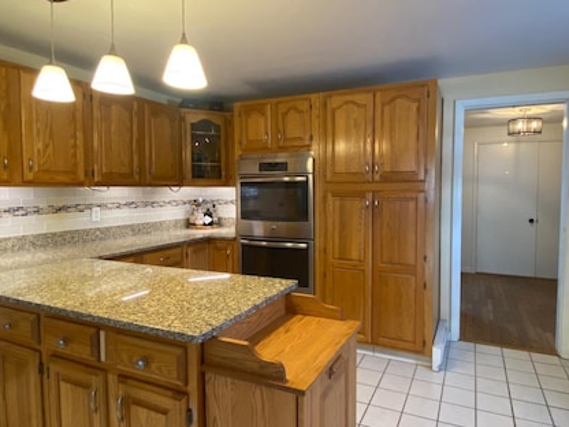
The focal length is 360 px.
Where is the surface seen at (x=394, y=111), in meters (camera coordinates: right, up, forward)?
(0.81, 0.74, 2.50)

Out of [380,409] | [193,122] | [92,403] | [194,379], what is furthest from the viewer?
[193,122]

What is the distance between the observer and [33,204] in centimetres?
268

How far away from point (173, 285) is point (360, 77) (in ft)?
7.22

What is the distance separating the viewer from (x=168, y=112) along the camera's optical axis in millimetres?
3276

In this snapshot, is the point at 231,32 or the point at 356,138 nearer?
the point at 231,32

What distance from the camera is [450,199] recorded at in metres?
2.91

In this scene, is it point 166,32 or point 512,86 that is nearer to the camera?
point 166,32

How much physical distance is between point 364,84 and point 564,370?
271 cm

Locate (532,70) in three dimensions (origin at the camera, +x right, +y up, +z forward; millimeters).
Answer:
(1936, 1111, 2563)

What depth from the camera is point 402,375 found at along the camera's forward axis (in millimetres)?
2475

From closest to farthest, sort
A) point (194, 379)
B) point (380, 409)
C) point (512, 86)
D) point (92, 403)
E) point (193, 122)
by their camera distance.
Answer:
point (194, 379) < point (92, 403) < point (380, 409) < point (512, 86) < point (193, 122)

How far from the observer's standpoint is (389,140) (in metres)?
2.53

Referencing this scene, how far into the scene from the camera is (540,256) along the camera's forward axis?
4.67 meters

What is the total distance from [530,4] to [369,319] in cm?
221

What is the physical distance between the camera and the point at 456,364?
2.58m

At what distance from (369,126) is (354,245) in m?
0.91

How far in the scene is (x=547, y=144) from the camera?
14.9 ft

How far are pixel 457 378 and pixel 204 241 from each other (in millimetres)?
2322

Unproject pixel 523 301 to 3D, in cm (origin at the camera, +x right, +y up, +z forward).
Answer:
(275, -101, 383)

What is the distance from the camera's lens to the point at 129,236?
3.32 metres

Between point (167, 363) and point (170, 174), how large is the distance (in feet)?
7.76

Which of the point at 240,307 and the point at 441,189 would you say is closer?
the point at 240,307
